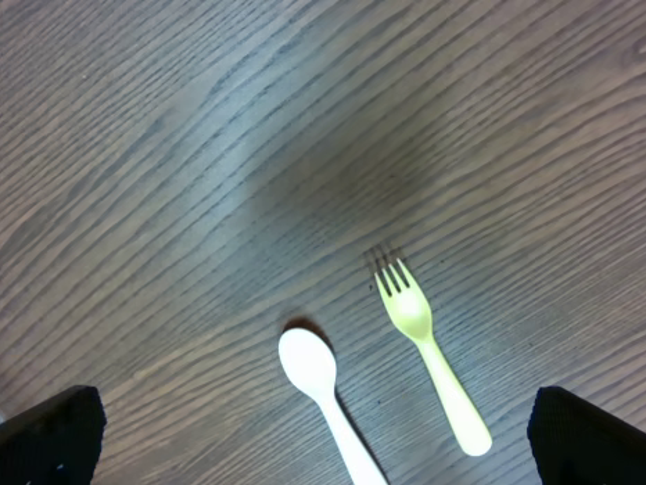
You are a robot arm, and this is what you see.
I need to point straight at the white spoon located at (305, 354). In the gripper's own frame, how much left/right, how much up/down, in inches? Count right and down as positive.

-0.1, 4.4

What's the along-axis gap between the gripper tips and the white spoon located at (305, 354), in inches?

6.5

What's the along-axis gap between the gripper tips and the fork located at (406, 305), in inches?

6.7

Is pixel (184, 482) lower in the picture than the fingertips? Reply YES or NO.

YES

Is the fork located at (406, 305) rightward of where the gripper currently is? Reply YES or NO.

YES

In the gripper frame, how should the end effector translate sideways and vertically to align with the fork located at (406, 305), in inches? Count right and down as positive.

2.4, 3.1

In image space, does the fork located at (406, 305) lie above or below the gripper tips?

above

